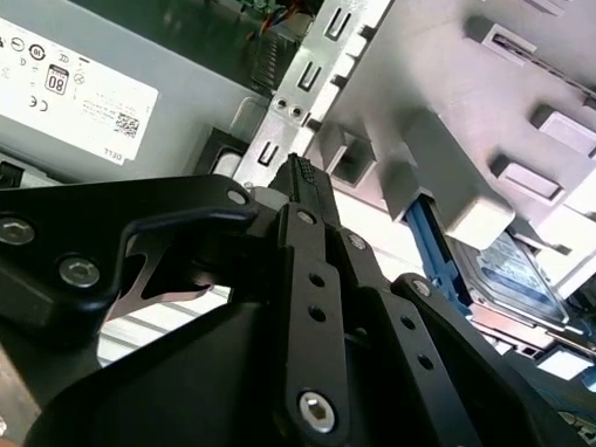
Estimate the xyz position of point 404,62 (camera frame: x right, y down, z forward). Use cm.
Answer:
(7.8, -11.8, 34.2)

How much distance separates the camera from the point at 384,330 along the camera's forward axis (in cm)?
9.5

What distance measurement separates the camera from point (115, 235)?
0.278 feet

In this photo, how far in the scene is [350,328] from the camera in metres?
0.11

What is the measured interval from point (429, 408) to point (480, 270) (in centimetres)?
24.6

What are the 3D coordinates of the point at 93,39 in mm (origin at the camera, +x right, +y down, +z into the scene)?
(-85, -76, 184)

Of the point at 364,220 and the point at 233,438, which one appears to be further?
the point at 364,220

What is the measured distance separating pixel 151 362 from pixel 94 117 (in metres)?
0.17

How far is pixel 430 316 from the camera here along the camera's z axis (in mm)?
115

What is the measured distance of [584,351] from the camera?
0.952 ft

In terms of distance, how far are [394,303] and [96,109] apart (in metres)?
0.16

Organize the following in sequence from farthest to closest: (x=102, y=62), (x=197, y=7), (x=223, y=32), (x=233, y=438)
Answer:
(x=197, y=7), (x=223, y=32), (x=102, y=62), (x=233, y=438)

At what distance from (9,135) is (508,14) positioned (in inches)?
12.53

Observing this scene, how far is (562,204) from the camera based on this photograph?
41.3cm

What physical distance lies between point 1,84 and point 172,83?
0.08 m

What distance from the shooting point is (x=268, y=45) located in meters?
0.27

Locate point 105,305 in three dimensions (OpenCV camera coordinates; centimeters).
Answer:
(-3.1, 1.3, 7.3)

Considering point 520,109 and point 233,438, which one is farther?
point 520,109

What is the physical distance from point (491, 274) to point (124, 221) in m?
0.27

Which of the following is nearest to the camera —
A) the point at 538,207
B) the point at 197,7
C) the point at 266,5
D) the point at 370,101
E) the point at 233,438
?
the point at 233,438

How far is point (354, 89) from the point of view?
352mm

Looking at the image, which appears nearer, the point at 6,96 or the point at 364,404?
the point at 364,404

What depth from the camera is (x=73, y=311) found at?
0.07 m
